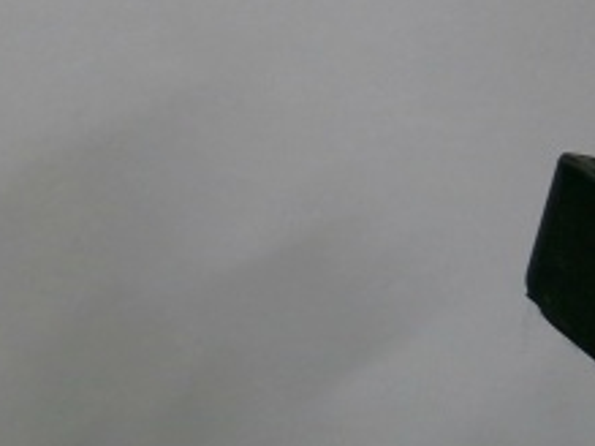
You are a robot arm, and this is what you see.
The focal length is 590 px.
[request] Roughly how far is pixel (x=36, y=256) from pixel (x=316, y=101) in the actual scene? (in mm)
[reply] 107 mm
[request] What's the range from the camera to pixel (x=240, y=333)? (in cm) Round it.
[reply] 16 cm
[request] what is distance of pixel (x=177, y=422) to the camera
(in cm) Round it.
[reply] 15 cm
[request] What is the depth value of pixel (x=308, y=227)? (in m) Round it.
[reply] 0.18 m
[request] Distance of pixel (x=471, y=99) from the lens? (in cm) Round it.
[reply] 22 cm
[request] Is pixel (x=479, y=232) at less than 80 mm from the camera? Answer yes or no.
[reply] No
